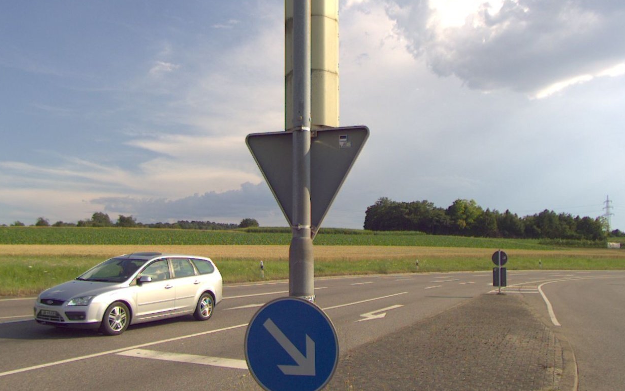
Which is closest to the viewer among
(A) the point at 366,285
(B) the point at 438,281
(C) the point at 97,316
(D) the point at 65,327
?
(C) the point at 97,316

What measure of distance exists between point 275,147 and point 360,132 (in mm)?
582

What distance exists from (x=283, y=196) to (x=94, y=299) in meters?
6.76

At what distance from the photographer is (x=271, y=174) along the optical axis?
3.37 m

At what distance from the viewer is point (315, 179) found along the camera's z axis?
129 inches

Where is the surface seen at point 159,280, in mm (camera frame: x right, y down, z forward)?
(-3162, 1678, 10006)

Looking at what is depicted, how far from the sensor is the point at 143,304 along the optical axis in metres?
9.41

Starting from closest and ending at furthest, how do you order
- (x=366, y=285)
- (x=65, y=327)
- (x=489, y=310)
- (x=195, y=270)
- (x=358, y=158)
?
(x=358, y=158)
(x=65, y=327)
(x=195, y=270)
(x=489, y=310)
(x=366, y=285)

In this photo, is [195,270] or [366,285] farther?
[366,285]

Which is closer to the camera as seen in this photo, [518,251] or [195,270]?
[195,270]

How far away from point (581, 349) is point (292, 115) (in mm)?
7156

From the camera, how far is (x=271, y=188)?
326 cm

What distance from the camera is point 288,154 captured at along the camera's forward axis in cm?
336

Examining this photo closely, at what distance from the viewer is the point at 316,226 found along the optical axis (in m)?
3.25

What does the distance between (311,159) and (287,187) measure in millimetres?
238

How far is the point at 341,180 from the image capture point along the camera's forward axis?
3.27m

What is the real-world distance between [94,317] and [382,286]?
53.4 feet

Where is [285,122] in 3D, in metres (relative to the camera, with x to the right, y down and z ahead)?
(-0.19, -0.48, 3.48)

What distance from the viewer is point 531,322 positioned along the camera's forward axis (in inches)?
417

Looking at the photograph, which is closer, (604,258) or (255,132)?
(255,132)

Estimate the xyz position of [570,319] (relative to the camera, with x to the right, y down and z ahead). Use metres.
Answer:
(6.18, 2.87, 12.29)

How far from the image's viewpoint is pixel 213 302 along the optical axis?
38.2ft

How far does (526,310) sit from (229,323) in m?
7.92
